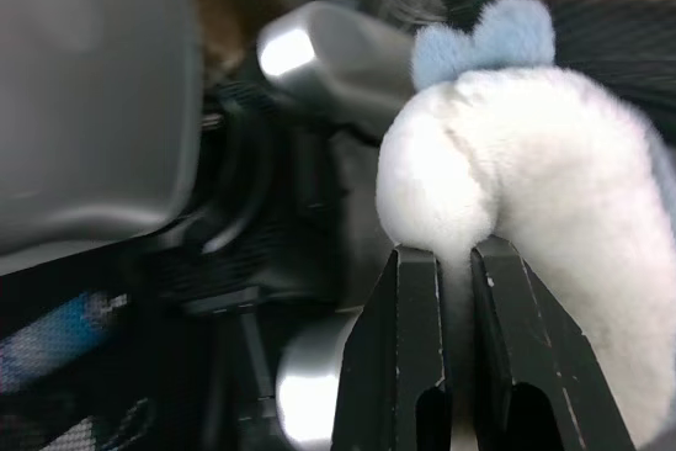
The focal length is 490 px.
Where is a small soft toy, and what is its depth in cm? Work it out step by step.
Position in the image: (512, 148)
Opposite edges: (447, 27), (647, 441)
Span in pixels = sqrt((647 - 447)**2 + (441 - 27)**2) = 460 px
Actual span ~ 9.7 cm
Distance from the camera = focal length * actual span / span in pixels = 490 * 9.7 / 460 = 10.3 cm
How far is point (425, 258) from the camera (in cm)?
8.5
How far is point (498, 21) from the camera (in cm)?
11.1
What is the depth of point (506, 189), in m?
0.10
